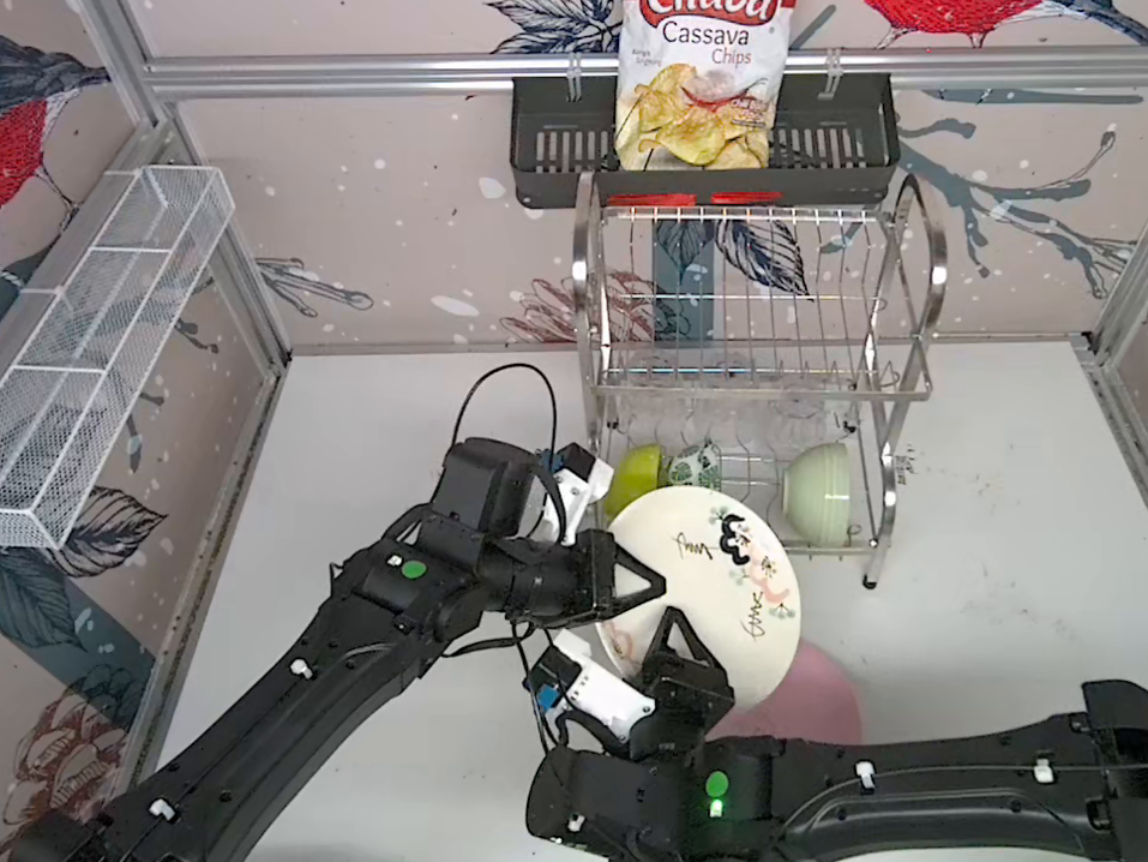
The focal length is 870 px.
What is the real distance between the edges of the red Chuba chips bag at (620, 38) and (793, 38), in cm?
17.1
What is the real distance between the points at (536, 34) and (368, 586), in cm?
66.2
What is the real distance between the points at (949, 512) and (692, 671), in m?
0.53
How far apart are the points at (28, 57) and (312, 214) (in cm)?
35.2
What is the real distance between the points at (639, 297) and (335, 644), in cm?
79.3
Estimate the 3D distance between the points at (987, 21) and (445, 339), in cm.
79.8
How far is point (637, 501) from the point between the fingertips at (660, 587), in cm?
7.8
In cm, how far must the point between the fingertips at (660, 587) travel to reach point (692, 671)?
10.8
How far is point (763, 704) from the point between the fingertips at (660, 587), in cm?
12.9
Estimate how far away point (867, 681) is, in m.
0.93
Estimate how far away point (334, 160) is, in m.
1.06
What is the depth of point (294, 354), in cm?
126.4
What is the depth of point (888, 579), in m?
1.00
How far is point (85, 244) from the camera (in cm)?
82.8
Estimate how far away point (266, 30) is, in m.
0.93
